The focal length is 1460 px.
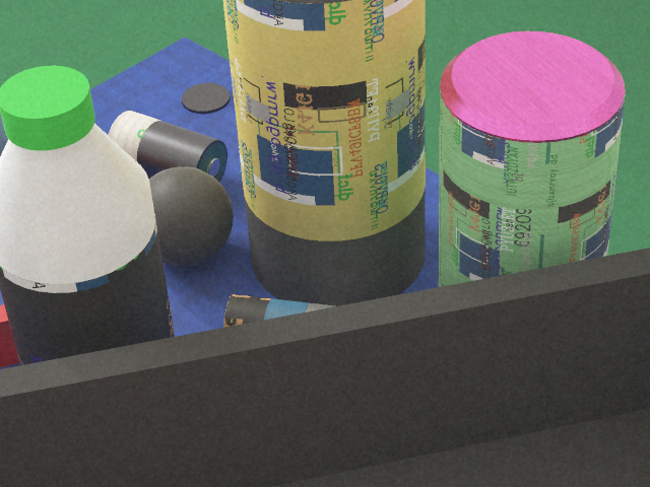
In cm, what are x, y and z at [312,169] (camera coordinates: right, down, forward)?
(-0.5, -2.8, 55.7)

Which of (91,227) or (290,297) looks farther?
(290,297)

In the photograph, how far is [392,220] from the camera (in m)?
0.583

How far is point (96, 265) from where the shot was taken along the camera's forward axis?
0.496 meters

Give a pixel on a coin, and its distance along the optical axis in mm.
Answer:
(205, 97), 724 mm

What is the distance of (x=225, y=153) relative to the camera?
67.1 cm

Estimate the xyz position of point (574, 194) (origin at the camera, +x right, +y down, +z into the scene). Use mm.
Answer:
(88, -17, 515)

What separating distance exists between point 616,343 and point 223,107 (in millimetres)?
269

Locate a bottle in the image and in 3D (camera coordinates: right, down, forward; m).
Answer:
[71, 225], at (-0.084, -0.006, 0.487)

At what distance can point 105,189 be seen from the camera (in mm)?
491

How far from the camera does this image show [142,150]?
2.178 feet

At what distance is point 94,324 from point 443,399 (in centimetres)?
12.7

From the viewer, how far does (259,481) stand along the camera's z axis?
531mm

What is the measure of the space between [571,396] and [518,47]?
13.1 cm

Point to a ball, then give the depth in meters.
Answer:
(190, 215), 0.604 meters

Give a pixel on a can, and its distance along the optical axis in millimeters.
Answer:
(526, 155), 500 millimeters

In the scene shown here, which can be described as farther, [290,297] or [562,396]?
[290,297]

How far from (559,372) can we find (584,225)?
55 millimetres

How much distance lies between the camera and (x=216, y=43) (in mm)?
2098

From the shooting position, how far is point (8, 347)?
0.586 metres

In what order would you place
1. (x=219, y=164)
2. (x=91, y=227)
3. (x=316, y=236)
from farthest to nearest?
(x=219, y=164)
(x=316, y=236)
(x=91, y=227)
